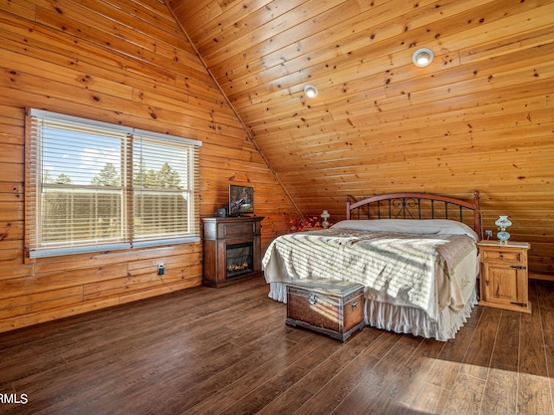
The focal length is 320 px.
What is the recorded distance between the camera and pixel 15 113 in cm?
279

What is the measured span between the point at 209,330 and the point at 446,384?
179 centimetres

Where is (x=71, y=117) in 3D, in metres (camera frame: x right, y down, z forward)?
(-1.99, -0.86, 3.06)

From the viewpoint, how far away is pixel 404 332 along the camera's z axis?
2653 millimetres

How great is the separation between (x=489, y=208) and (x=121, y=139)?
15.0 ft

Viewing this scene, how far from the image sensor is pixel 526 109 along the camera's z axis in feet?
9.88

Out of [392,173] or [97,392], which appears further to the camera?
[392,173]

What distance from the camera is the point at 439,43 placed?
284 cm

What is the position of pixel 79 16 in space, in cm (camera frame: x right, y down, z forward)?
(-197, -191, 316)

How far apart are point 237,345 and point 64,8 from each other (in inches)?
138

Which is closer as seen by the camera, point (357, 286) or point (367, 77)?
point (357, 286)

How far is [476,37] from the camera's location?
2.68 m

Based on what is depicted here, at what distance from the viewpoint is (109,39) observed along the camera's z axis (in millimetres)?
3391

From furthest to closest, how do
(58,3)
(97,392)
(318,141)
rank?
(318,141) → (58,3) → (97,392)

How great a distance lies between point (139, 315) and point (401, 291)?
7.99 feet

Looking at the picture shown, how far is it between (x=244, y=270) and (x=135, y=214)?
1.74 metres

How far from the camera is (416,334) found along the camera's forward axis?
8.51ft

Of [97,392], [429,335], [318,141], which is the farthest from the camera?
[318,141]

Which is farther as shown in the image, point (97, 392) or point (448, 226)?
point (448, 226)

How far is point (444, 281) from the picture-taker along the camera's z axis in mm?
2470

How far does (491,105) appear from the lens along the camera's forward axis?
311 cm

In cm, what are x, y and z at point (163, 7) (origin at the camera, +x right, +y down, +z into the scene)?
(-136, -240, 380)

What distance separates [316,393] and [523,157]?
329 centimetres
